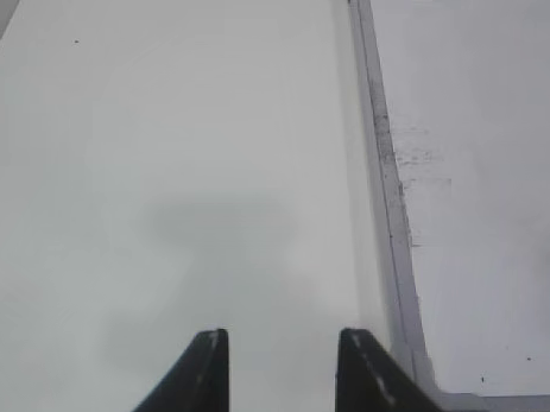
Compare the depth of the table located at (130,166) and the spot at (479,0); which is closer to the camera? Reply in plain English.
Checking the table located at (130,166) against the spot at (479,0), the one with less depth is the table located at (130,166).
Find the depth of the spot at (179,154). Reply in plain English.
The range from the camera to the spot at (179,154) is 428mm.
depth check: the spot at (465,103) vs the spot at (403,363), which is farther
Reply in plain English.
Seen from the camera, of the spot at (465,103) and the spot at (403,363) the further one is the spot at (465,103).
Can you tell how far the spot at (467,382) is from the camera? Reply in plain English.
Measured from the camera, the spot at (467,382) is 292mm away.
